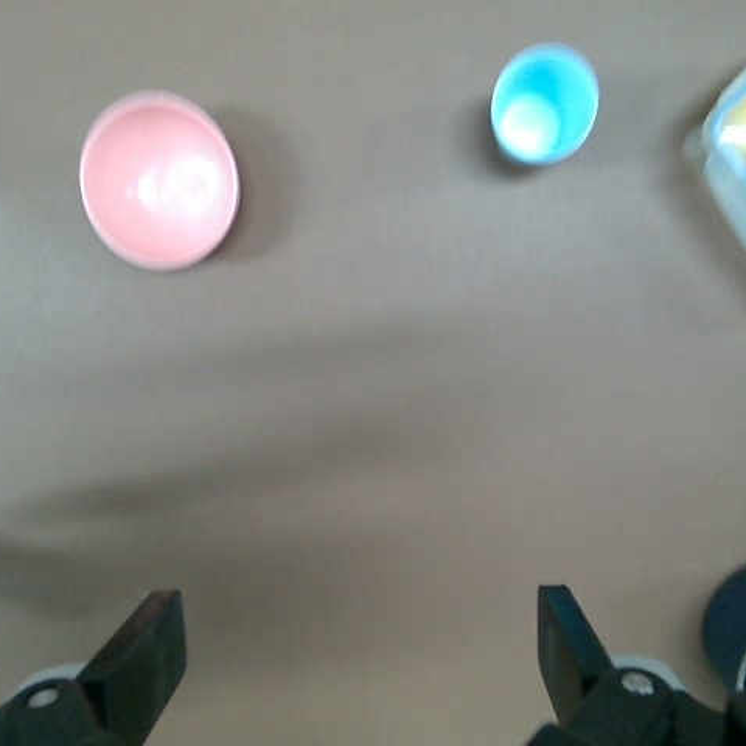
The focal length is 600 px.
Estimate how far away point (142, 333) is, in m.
0.570
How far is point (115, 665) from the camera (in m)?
0.115
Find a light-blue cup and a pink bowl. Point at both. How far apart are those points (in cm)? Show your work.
Light-blue cup: at (546, 94), depth ≈ 49.8 cm
Pink bowl: at (159, 179), depth ≈ 53.0 cm
Difference in the image plane ≈ 34.1 cm
Depth difference = 53.0 - 49.8 = 3.2 cm
Distance = √(difference in the image plane² + depth difference²) = √(34.1² + 3.2²) = 34.2 cm
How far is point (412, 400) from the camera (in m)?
0.563
